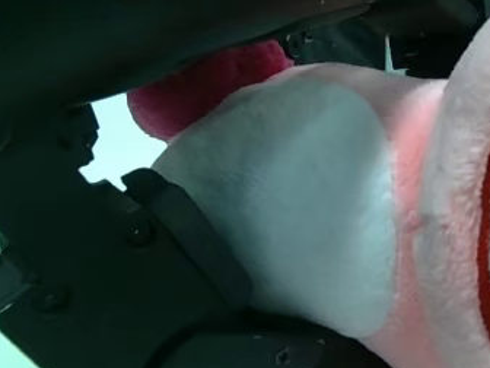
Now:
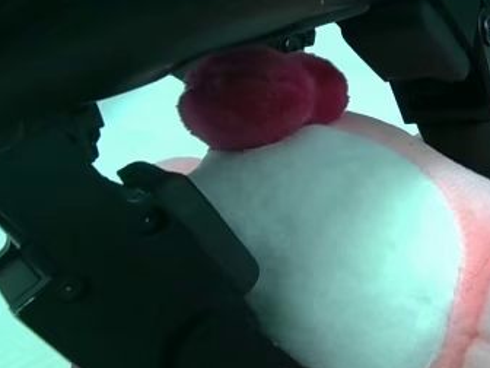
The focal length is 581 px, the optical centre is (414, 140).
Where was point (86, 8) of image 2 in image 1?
on the gripper
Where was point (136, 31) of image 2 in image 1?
on the gripper
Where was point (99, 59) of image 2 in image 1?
on the gripper
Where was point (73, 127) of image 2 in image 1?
on the gripper
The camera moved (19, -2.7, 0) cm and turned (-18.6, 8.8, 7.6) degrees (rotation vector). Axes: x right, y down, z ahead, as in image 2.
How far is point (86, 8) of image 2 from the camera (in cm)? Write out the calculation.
In image 1: it moves with the camera, so can't triangulate
Depth by eye: about 5.7 cm
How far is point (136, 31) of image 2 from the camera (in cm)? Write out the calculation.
In image 1: it moves with the camera, so can't triangulate
Depth by eye: about 6.1 cm
